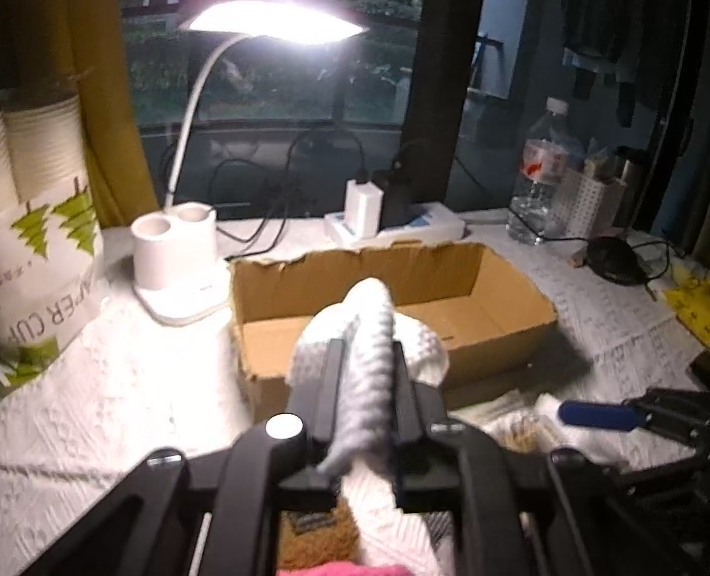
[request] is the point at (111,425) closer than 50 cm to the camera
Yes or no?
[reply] Yes.
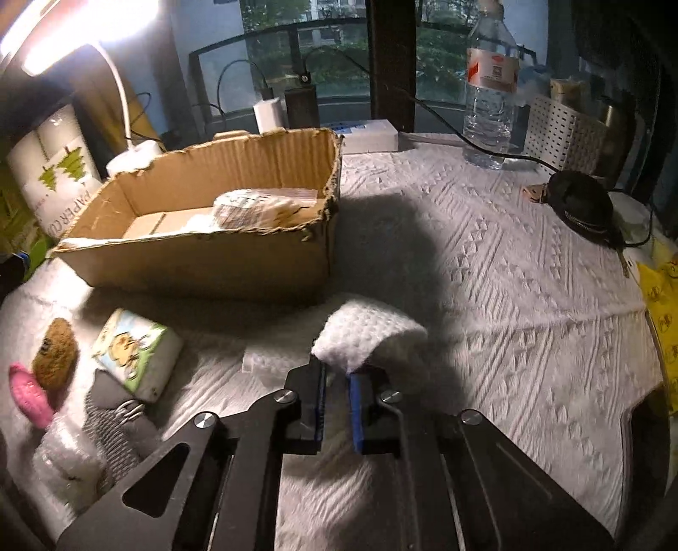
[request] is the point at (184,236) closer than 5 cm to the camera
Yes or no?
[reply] No.
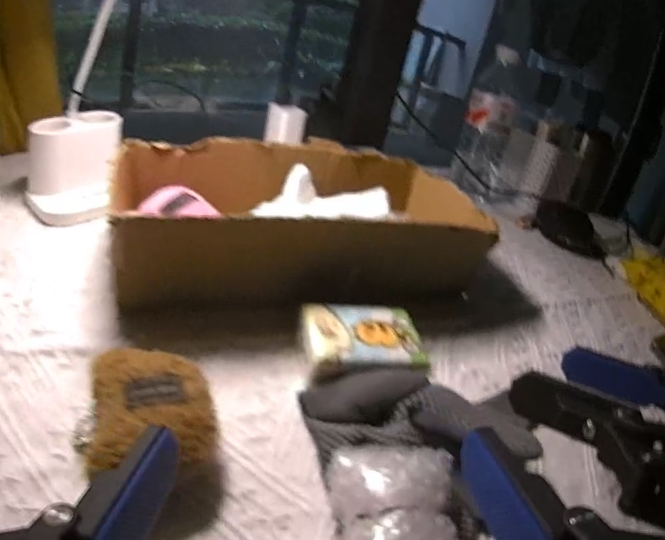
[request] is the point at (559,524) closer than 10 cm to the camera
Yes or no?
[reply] Yes.
